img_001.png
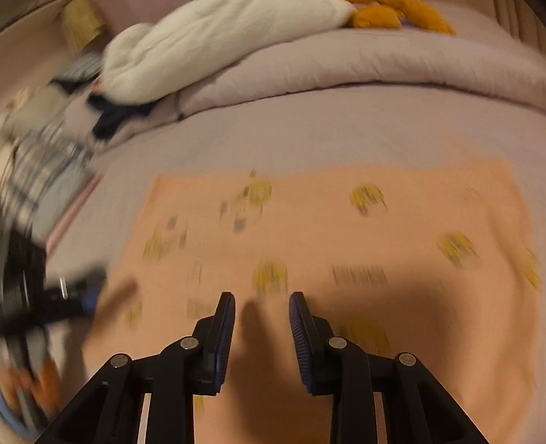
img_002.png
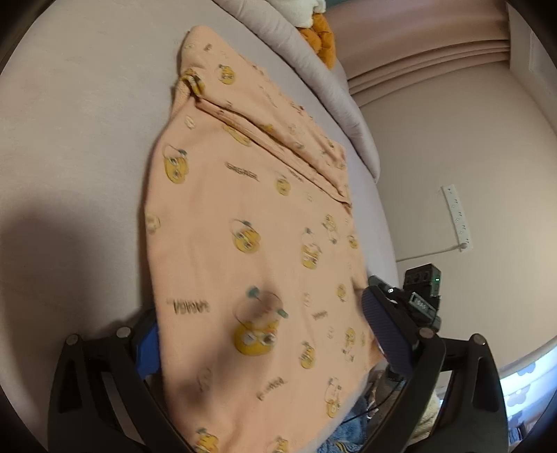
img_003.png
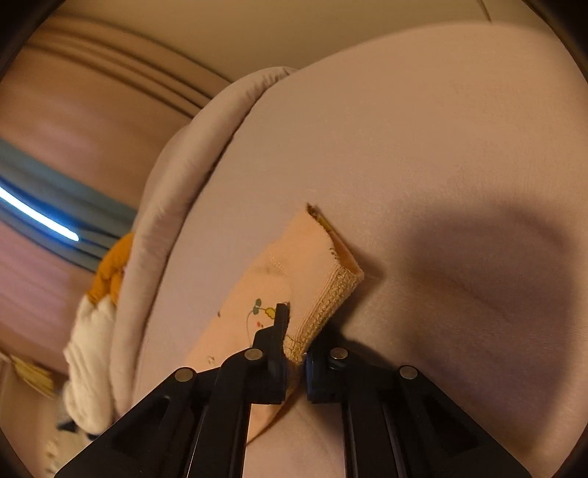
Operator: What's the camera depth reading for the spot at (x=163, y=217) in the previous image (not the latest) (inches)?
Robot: 4.3 inches.
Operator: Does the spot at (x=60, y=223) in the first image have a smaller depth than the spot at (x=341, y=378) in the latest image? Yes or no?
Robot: No.
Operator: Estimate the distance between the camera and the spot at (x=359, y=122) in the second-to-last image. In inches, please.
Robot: 28.3 inches.
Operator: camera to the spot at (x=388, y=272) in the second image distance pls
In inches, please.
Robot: 25.8 inches.
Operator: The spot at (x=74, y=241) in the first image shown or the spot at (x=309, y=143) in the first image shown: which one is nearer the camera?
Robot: The spot at (x=309, y=143) in the first image shown.
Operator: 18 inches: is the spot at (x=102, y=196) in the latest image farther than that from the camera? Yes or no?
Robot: Yes.
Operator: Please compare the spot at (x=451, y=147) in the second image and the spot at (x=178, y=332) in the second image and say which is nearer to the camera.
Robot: The spot at (x=178, y=332) in the second image.
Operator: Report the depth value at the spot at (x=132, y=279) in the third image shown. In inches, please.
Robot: 15.5 inches.
